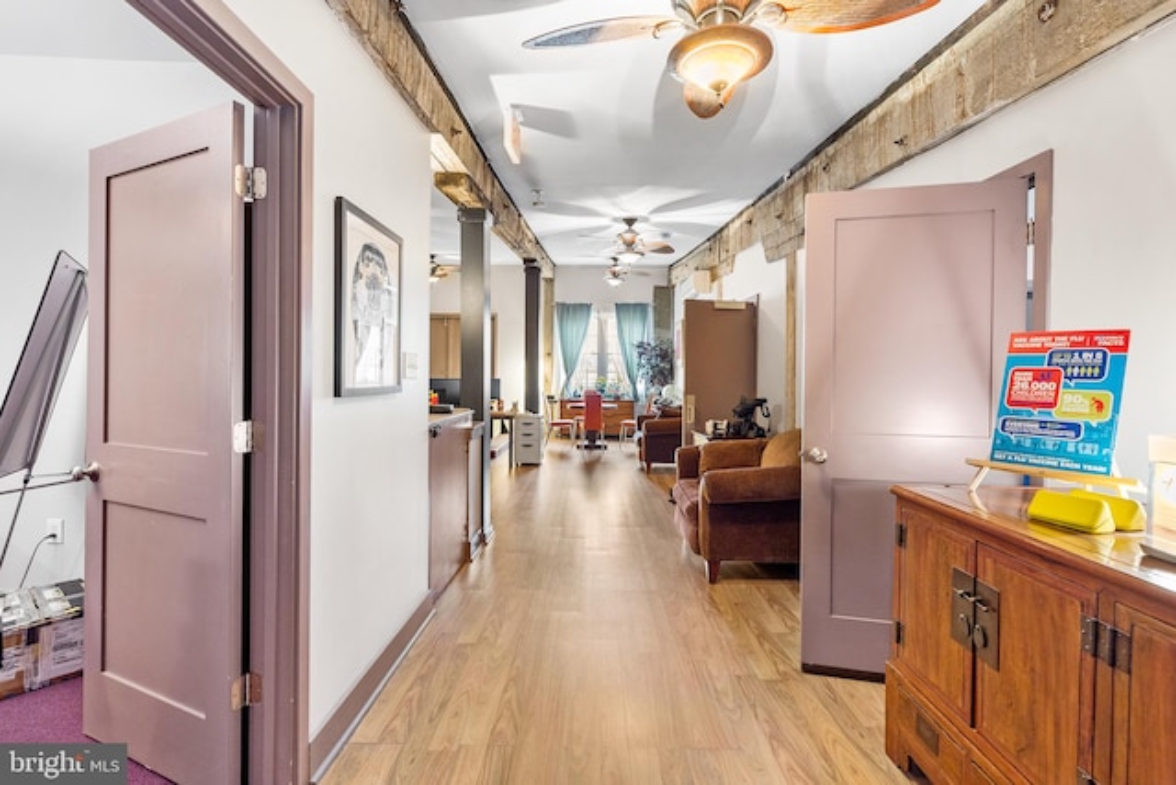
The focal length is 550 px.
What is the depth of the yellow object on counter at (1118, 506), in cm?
131.2
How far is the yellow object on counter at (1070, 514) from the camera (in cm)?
131.0
